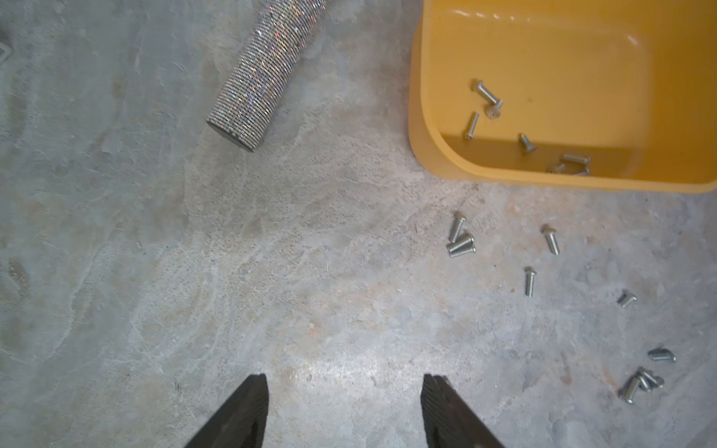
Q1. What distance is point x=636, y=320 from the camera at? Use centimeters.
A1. 25.7

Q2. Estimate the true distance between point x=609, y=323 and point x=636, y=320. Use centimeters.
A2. 2.7

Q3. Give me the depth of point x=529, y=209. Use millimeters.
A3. 247

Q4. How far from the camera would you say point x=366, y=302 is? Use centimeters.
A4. 22.7

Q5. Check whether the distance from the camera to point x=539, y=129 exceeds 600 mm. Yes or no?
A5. no

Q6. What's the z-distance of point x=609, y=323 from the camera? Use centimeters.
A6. 25.3

